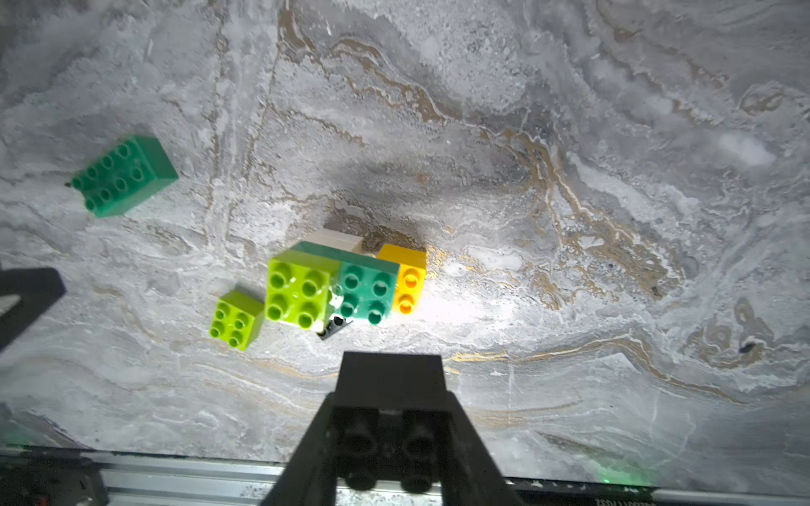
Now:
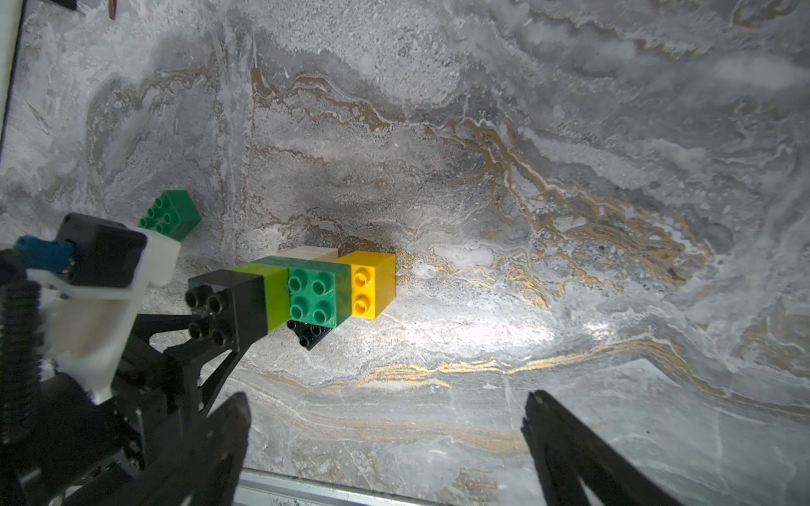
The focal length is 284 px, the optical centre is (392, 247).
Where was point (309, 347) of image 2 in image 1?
[325, 337]
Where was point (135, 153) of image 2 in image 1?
[70, 71]
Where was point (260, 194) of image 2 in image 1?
[273, 163]
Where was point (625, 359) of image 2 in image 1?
[608, 353]
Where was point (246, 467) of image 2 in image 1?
[211, 457]
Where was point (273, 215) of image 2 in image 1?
[286, 189]
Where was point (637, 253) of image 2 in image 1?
[635, 272]
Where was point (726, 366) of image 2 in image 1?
[672, 359]
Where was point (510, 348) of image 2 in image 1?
[520, 341]
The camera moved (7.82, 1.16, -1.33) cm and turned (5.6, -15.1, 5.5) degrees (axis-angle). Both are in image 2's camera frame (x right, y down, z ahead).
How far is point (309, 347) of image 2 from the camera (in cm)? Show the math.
In image 1: (325, 337)
Lens distortion: small
Corrected for the turn = (325, 337) rotated by (-5.6, 15.1, -5.5) degrees = (410, 369)
Disparity in x = 410 - 309 = 101 px
Pixels from centre = 410 - 392 = 18 px
Depth = (focal length × move right - pixels from centre × move ahead) / disparity = (284 × 7.82 - 18 × (-1.33)) / 101 = (2220.88 - (-23.94)) / 101 = 2244.82 / 101 = 22.2 cm
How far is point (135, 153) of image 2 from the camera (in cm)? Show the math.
In image 1: (70, 71)
Lens distortion: small, but non-square pixels can throw off triangulation
Depth by eye ≈ 28.9 cm
